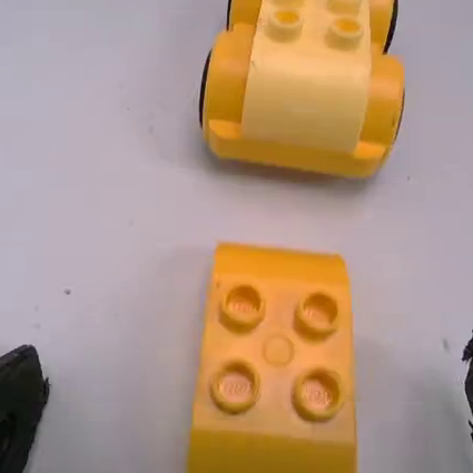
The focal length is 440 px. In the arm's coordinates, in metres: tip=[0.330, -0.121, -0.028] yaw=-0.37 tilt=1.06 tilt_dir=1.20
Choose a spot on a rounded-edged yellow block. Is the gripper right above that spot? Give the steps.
Rounded-edged yellow block: pixel (277, 413)
Spot straight below the gripper: (256, 367)
Offset right in the picture: about 0.003 m
Offset up in the picture: about -0.012 m
Picture right, in the arm's axes = (cos(yaw), sin(yaw)) = (cos(-0.37), sin(-0.37)) = (0.932, -0.362)
Picture up, in the arm's axes = (-sin(yaw), cos(yaw)) = (0.362, 0.932)
Move = offset right * picture right + offset up * picture up = 0.003 * (0.932, -0.362) + (-0.012) * (0.362, 0.932) = (-0.002, -0.012) m
Goal = tip + move = (0.330, -0.121) + (-0.002, -0.012) = (0.328, -0.133) m
Length of the move = sqrt((-0.002)^2 + (-0.012)^2) = 0.012 m
Lined up (within 0.02 m)? 0.012 < 0.02, so yes
